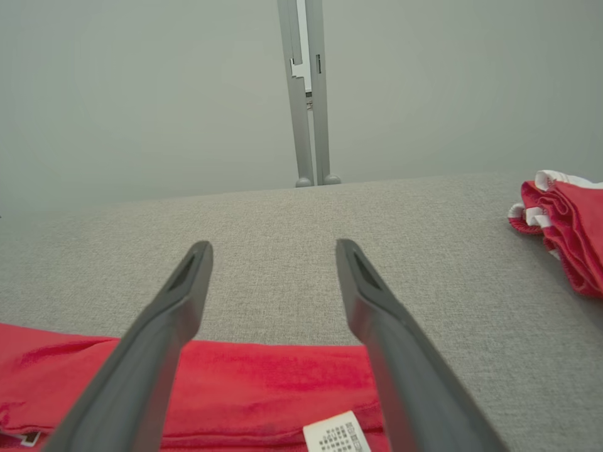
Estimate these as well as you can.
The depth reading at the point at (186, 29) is 597 mm.
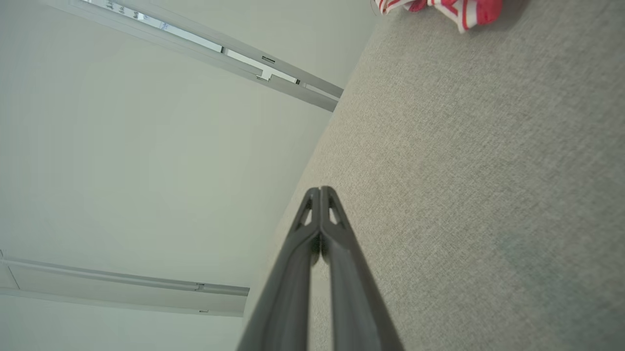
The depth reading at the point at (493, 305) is 123 mm.
